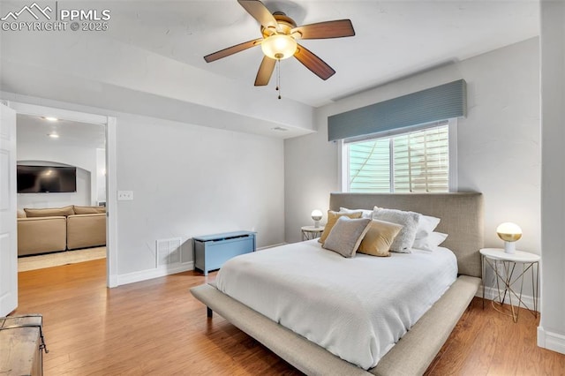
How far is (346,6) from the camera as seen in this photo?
6.82ft

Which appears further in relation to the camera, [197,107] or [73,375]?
[197,107]

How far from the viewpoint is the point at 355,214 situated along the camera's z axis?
3.07 meters

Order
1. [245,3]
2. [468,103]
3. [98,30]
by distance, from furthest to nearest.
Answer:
[468,103], [98,30], [245,3]

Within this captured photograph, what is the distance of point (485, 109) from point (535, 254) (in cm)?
153

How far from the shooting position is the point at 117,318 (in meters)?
2.46

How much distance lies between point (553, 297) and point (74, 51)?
4370mm

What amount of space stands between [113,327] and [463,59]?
4.46 m

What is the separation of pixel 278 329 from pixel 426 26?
2.81 meters

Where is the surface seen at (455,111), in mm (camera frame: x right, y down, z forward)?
(1944, -856, 2912)

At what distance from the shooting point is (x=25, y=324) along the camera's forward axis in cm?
138

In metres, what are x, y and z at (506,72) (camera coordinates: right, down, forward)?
(2.30, -1.19, 2.67)

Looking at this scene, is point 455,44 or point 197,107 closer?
point 455,44

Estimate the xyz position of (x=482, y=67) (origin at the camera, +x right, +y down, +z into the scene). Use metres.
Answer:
(2.17, -1.31, 2.82)

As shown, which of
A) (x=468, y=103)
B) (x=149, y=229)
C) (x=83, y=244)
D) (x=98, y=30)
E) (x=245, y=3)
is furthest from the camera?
(x=83, y=244)

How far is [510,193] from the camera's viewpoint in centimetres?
265

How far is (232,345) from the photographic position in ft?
6.64

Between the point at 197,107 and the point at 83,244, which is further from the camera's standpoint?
the point at 83,244

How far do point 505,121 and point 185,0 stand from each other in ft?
10.5

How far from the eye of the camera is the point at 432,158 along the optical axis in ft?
10.8

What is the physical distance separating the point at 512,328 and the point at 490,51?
2.71m

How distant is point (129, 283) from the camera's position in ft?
11.0

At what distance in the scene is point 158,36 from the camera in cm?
248
